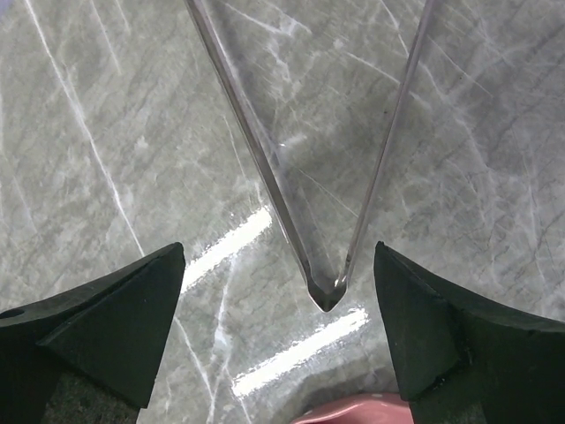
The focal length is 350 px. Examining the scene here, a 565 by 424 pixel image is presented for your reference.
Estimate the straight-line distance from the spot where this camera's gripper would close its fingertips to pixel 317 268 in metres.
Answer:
0.080

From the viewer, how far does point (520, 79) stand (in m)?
0.184

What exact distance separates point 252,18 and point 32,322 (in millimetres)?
196

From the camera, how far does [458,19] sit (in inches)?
7.29

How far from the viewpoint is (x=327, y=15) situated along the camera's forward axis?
19.7 centimetres

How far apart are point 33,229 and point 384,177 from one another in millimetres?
259

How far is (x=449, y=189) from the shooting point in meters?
0.200

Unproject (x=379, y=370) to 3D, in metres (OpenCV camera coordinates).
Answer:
(0.059, 0.105, 0.226)

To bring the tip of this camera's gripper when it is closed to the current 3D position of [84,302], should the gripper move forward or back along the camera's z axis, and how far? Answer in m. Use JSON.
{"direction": "back", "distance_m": 0.065}

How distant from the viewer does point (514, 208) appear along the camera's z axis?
195mm

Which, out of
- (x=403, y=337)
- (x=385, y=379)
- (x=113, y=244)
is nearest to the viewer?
(x=403, y=337)

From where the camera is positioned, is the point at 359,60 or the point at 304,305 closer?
the point at 359,60

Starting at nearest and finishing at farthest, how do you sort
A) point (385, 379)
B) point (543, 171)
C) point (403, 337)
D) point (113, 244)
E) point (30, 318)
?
point (30, 318)
point (403, 337)
point (543, 171)
point (385, 379)
point (113, 244)

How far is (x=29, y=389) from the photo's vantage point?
64mm

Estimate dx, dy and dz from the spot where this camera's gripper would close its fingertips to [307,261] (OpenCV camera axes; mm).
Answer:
(17, 15, 74)

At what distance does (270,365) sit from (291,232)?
0.096 metres

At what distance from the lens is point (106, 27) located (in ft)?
0.732

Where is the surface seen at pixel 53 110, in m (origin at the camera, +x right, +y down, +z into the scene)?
(-0.165, -0.069, 0.241)

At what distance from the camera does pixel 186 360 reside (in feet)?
0.832

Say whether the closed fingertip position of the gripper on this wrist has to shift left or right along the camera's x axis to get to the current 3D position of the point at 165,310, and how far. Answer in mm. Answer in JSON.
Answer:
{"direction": "left", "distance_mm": 41}

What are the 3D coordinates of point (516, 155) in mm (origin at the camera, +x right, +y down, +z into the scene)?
(126, -30, 190)

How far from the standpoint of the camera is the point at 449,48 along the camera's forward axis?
0.617 ft

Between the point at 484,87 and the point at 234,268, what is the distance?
185 millimetres

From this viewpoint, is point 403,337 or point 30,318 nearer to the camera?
point 30,318

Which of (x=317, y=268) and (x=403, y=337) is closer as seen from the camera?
(x=403, y=337)

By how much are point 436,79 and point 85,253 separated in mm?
263

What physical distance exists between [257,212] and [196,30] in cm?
11.9
